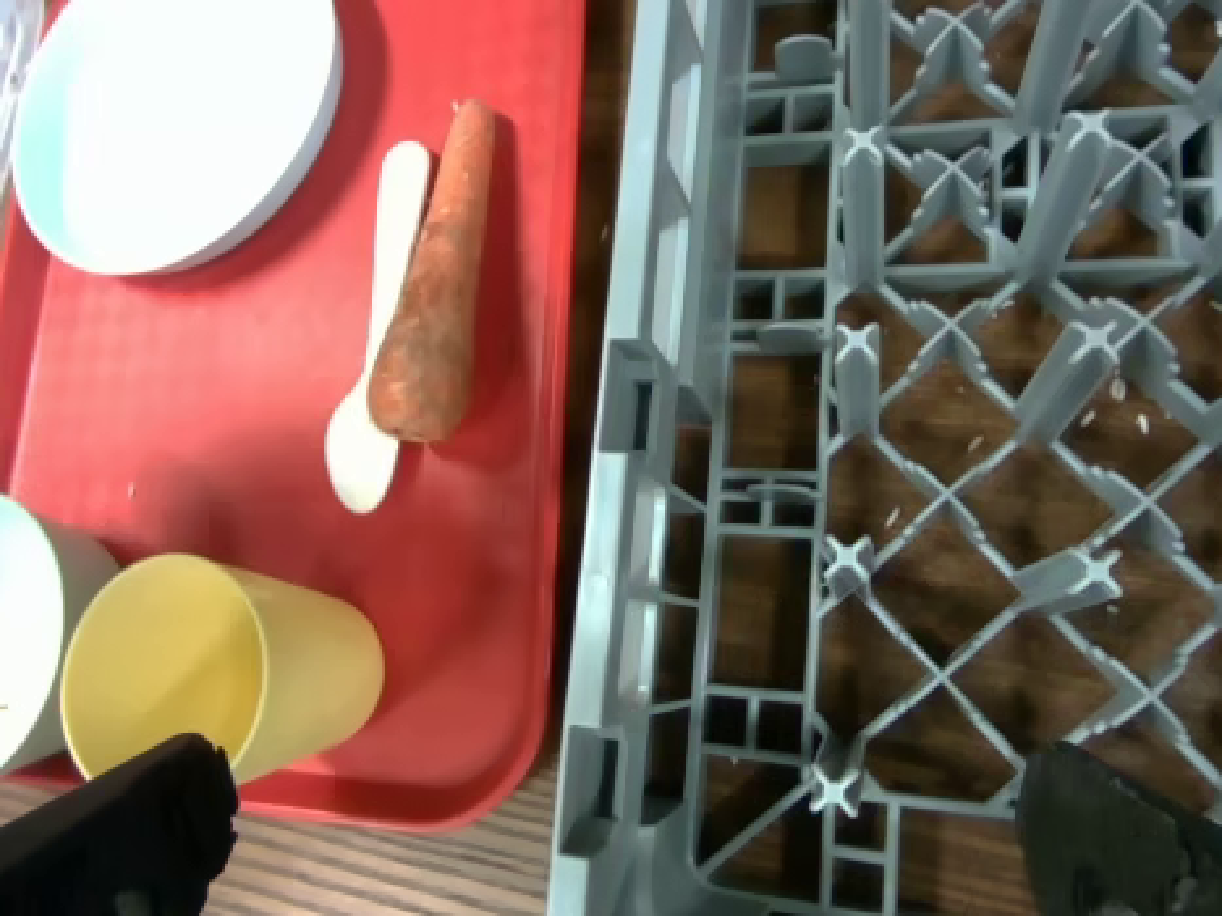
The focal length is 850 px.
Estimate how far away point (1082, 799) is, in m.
0.083
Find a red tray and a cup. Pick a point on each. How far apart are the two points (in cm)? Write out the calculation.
Red tray: pixel (529, 524), depth ≈ 31.8 cm
Cup: pixel (210, 666), depth ≈ 30.0 cm
Offset across the image ≈ 12.2 cm
Depth offset = 31.8 - 30.0 = 1.8 cm
Distance = √(offset across the image² + depth offset²) = √(12.2² + 1.8²) = 12.3 cm
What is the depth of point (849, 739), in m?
0.266
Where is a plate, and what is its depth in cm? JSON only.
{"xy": [179, 119], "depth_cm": 40.9}
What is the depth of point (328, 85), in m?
0.369
